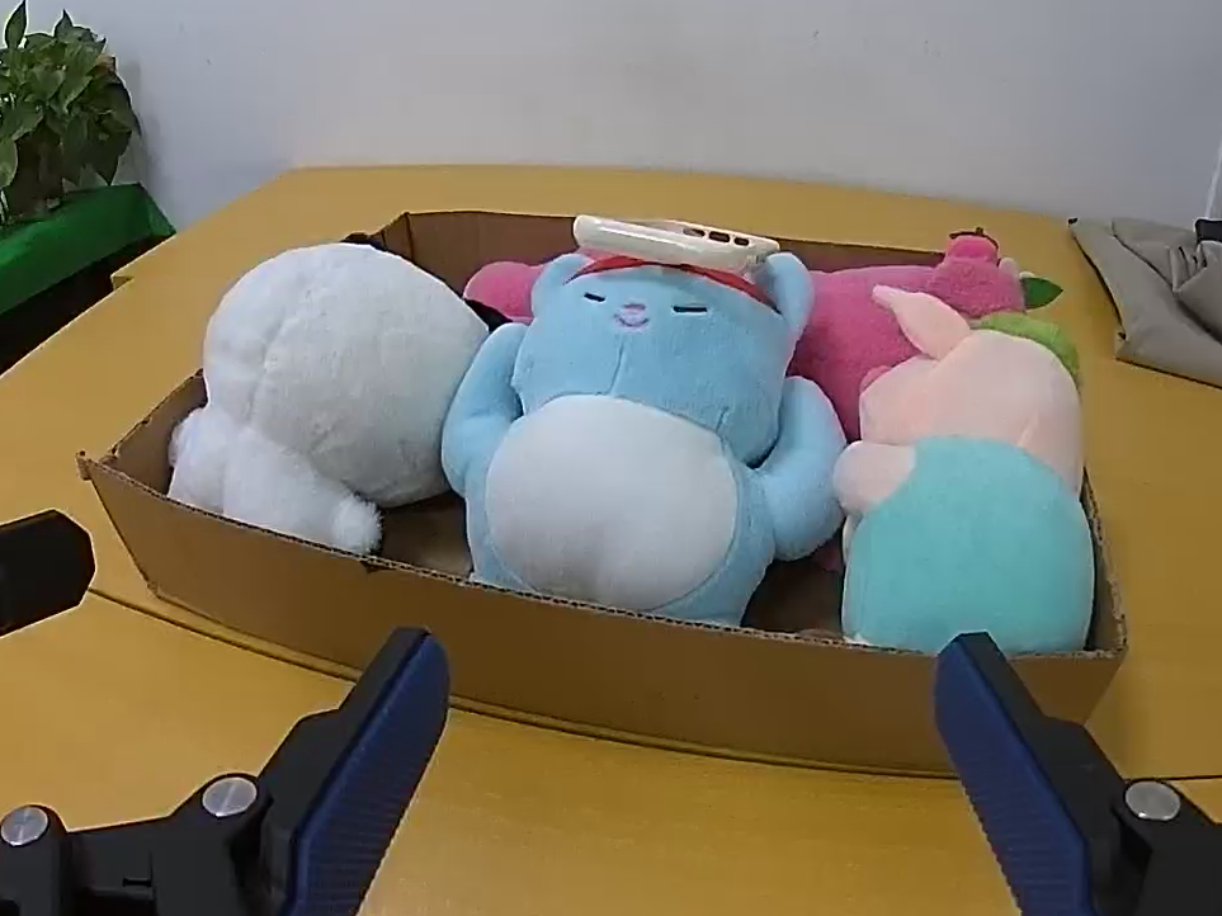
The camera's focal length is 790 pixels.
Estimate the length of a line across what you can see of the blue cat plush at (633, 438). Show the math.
Real size ~ 17.4 cm
Edges: (443, 438), (843, 438)
Apparent size = 843 - 443 = 400 px
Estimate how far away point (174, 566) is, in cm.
30.6
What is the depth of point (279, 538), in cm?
26.4
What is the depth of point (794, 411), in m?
0.328
